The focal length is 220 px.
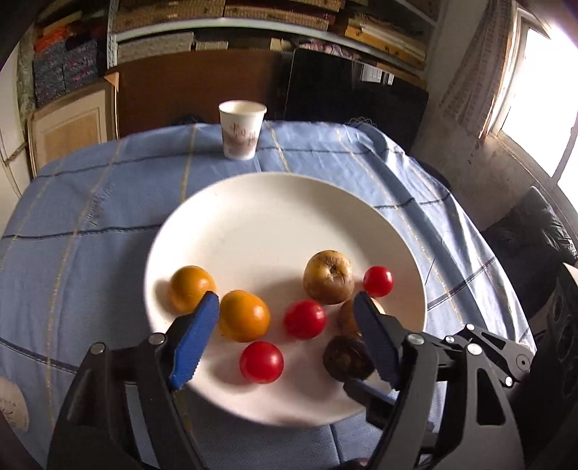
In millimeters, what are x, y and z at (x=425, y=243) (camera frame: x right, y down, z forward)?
(207, 8, 285)

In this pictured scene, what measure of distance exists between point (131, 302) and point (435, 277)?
354 millimetres

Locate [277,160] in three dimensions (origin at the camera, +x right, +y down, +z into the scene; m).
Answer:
(-0.013, -0.129, 0.354)

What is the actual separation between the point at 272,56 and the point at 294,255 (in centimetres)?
109.2

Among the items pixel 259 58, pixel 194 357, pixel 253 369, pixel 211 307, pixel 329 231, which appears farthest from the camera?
pixel 259 58

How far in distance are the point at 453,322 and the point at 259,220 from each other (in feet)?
0.891

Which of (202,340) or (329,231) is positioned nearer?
(202,340)

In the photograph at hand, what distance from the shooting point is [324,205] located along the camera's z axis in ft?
0.881

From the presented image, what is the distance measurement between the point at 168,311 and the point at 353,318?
0.142 m

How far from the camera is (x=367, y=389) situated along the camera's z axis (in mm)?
95

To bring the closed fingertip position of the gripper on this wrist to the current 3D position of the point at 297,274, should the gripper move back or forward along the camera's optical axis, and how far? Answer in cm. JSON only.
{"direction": "forward", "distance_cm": 8.2}

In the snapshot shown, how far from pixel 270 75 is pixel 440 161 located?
1224mm

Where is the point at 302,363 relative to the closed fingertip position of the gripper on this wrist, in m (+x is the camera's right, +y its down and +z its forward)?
(0.013, 0.063, 0.025)

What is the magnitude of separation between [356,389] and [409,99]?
1.557 metres

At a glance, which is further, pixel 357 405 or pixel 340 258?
pixel 340 258

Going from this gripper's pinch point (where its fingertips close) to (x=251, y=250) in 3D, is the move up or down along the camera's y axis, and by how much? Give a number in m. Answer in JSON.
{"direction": "up", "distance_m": 0.023}

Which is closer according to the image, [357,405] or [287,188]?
[357,405]

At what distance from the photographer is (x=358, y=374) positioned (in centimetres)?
13.0

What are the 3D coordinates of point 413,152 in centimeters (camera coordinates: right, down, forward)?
(95.8, -64.5, 138.1)

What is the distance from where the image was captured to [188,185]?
0.916 feet

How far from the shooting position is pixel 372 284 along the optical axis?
0.633 ft

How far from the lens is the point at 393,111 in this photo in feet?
3.647

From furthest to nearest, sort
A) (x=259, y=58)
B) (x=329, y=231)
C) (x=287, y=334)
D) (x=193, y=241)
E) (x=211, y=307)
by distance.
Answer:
(x=259, y=58) > (x=329, y=231) > (x=193, y=241) > (x=287, y=334) > (x=211, y=307)

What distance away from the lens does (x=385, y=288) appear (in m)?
0.191

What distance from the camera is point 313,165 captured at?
36.5 centimetres

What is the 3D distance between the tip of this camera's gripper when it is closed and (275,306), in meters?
0.061

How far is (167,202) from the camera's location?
9.87 inches
